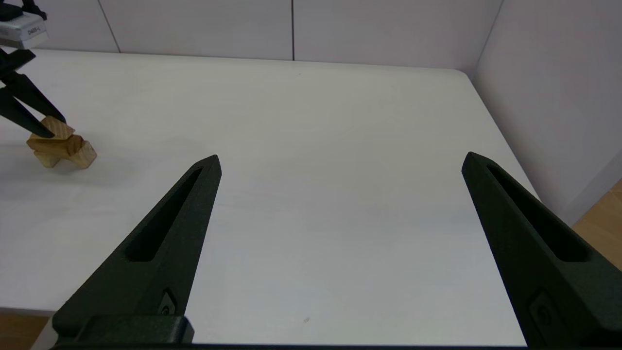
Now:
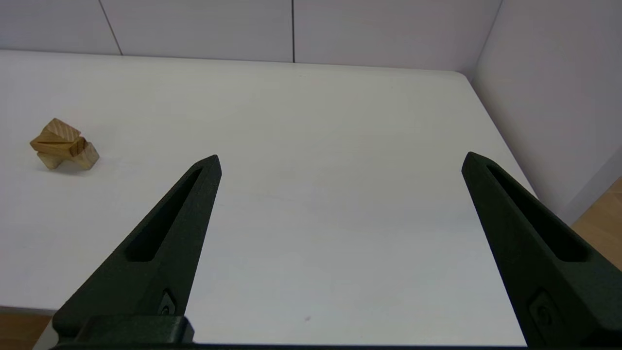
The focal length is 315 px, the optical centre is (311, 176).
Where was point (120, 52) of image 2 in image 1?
[119, 50]
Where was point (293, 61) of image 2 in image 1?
[293, 59]
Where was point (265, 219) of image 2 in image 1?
[264, 219]
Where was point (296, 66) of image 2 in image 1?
[296, 64]
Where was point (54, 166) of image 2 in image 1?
[51, 165]
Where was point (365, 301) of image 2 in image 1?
[364, 301]
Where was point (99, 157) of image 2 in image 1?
[96, 156]
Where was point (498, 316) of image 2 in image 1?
[499, 317]
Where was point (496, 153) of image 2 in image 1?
[497, 153]
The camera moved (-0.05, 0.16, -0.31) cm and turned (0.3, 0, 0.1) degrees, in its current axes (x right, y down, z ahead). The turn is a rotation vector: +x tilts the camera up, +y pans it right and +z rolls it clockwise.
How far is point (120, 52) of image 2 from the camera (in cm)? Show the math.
Same point in image 1: (119, 50)
Lens distortion: small
With the camera's turn undone = (119, 50) rotated by (-0.3, 0, -0.1) degrees = (119, 52)
Disparity in x = 119 - 120 = -1 px, too small to triangulate
Depth by eye ≈ 72.3 cm
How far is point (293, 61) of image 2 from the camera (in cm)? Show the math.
Same point in image 1: (293, 59)
Lens distortion: small
With the camera's turn undone = (293, 59) rotated by (-0.3, 0, -0.1) degrees = (293, 61)
Disparity in x = 293 - 293 = 0 px, too small to triangulate
Depth by eye ≈ 71.1 cm
